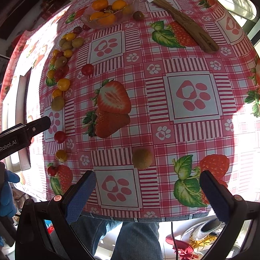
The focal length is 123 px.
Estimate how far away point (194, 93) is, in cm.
15.3
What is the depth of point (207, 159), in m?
0.151
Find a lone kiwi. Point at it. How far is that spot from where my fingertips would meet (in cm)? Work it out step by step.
Where the fingertips would meet: at (148, 170), depth ≈ 12.9 cm
Lone kiwi: at (142, 159), depth ≈ 14.6 cm
Ahead = object depth − fingertip depth = 14.6 − 12.9 = 1.7 cm
Right of the fingertips ≈ -0.7 cm
Down from the fingertips ≈ -0.9 cm
Straight-line distance = √(ahead² + right² + down²) = √(1.7² + (-0.7)² + (-0.9)²) = 2.0 cm
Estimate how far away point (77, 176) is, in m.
0.182
